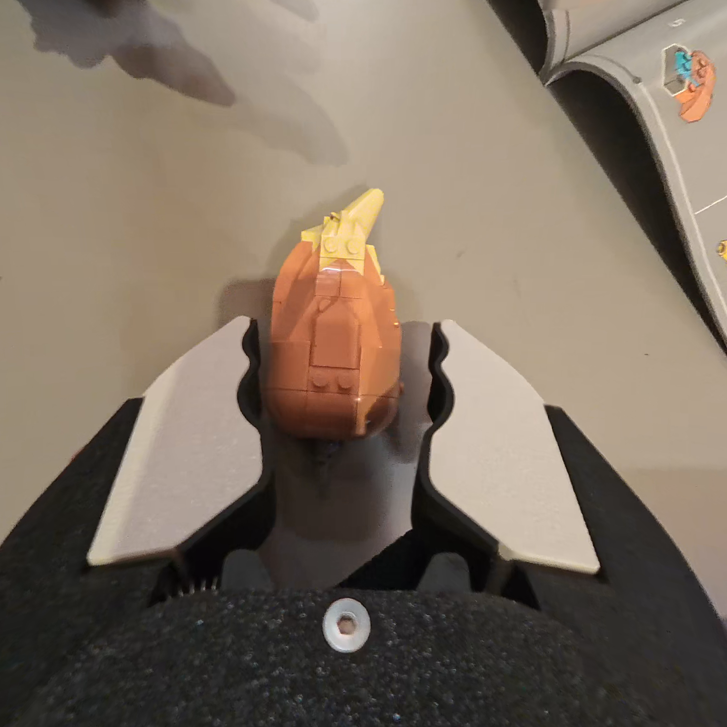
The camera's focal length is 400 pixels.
Operator: Is the distance from the camera to the spot at pixel (60, 349) greater than the distance to the model at (335, 350)? Reply YES or NO.
Robot: YES.
Operator: camera to the spot at pixel (138, 228) distance pls
Give it in centimeters.
Robot: 16.0 cm.
Operator: How much distance separates the camera from the spot at pixel (451, 381)? Give it in centimeters.
Robot: 10.0 cm.
Operator: Distance from camera: which is greater, the spot at pixel (397, 333) or the spot at pixel (137, 142)?
Robot: The spot at pixel (137, 142).
Operator: Find out if the grey table at (79, 257) is farther than 11 cm from the camera
Reply YES or NO.
Robot: YES.
Operator: I want to know how far the spot at pixel (263, 359) is from the camera. Give it in centimeters.
Robot: 15.9 cm.
